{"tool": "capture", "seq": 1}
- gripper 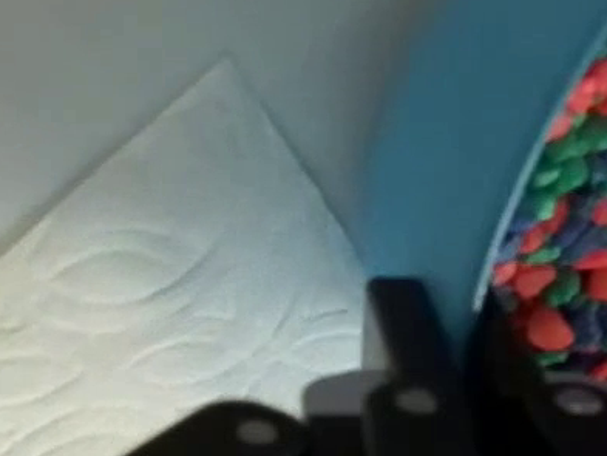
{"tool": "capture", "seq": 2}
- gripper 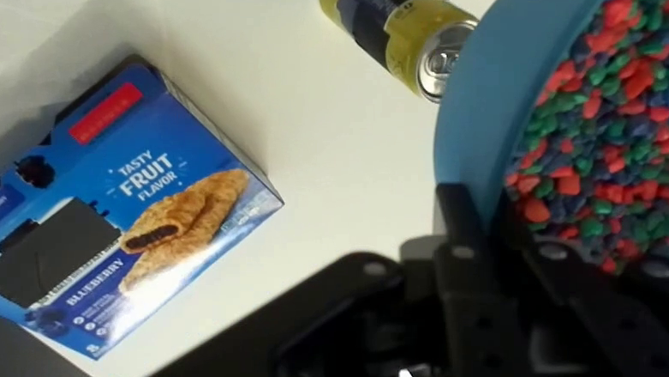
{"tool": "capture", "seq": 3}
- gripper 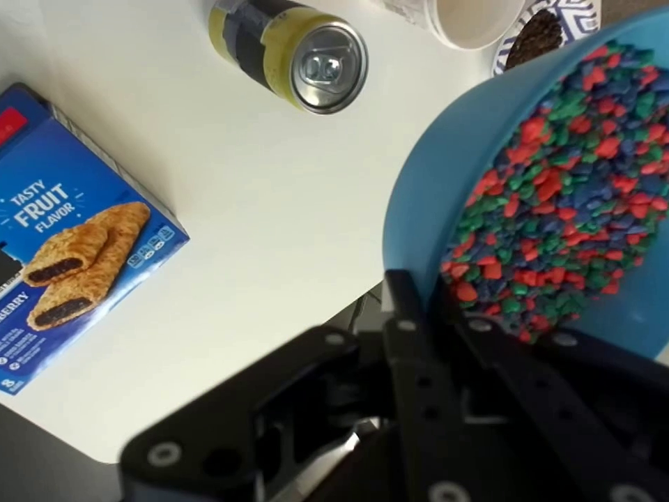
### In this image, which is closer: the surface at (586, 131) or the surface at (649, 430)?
The surface at (649, 430).

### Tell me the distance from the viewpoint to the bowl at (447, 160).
The bowl at (447, 160) sits about 0.15 metres away.

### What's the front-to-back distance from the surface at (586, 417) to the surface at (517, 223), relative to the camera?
That's about 0.11 metres.

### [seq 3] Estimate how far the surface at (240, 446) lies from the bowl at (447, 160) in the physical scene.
Somewhere around 0.10 metres.

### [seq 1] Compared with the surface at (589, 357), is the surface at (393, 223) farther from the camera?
No.

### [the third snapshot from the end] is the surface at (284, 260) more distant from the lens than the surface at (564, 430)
Yes.

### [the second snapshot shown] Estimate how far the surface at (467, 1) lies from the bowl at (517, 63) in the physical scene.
It comes to 0.40 metres.

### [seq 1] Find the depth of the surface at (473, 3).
Estimated at 0.17 metres.

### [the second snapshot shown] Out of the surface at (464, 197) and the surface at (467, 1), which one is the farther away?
The surface at (467, 1), it's more distant.

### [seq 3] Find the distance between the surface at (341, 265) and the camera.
Somewhere near 0.60 metres.

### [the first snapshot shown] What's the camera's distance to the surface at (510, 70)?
Estimated at 0.15 metres.

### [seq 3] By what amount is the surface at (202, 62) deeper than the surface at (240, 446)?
The gap is 0.31 metres.

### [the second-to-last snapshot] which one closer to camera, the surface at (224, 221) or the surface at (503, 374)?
The surface at (503, 374) is nearer the lens.

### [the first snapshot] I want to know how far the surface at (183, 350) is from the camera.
About 0.22 metres from the camera.

